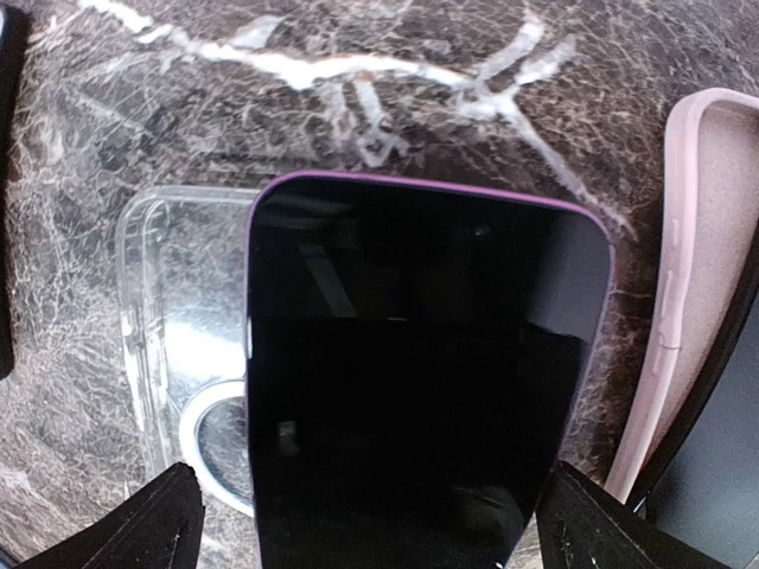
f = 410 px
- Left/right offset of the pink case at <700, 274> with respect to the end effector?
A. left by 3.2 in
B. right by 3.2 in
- B. right by 3.2 in
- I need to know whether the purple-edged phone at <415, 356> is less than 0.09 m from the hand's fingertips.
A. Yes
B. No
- A. Yes
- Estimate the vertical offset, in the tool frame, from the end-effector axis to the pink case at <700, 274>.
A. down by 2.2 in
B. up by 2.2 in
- B. up by 2.2 in
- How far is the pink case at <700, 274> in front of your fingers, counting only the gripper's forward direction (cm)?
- 0.9 cm
